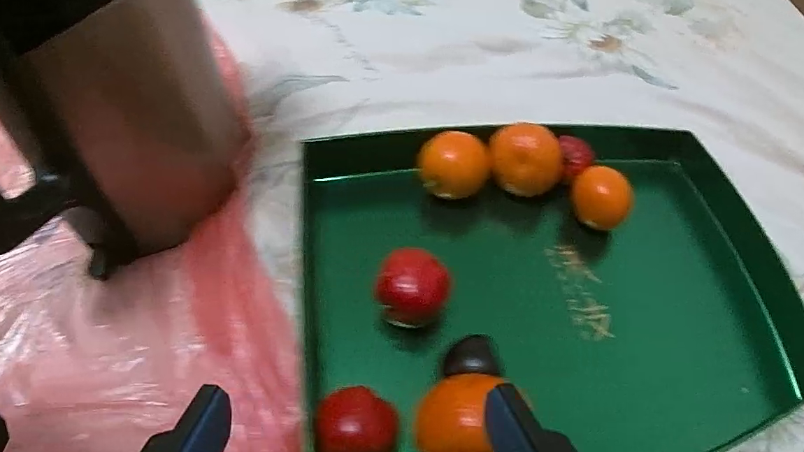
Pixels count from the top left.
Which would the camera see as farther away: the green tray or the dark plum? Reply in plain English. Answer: I think the green tray.
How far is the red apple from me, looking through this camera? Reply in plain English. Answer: Its depth is about 19 cm.
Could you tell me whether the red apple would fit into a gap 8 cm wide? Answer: yes
